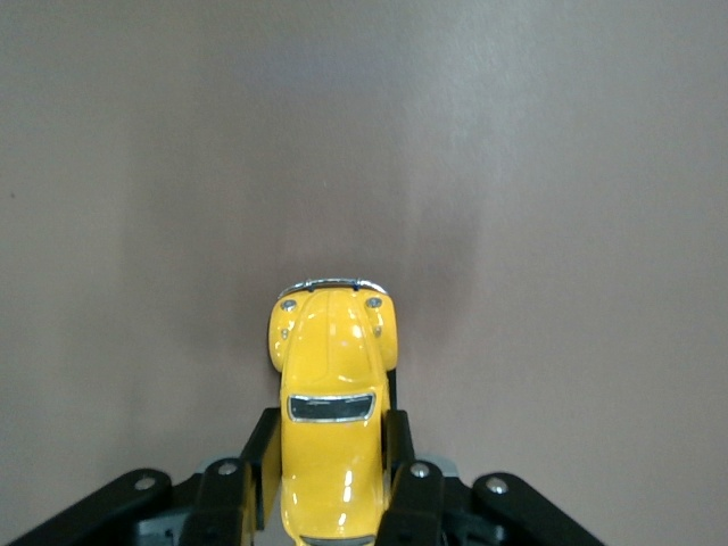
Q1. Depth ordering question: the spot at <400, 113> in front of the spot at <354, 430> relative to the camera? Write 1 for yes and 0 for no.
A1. 0

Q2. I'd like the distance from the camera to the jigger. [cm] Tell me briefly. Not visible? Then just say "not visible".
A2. not visible

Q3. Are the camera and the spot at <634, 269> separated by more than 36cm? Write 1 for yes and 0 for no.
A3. 0

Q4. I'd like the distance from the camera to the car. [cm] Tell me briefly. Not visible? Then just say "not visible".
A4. 14.7cm or so.

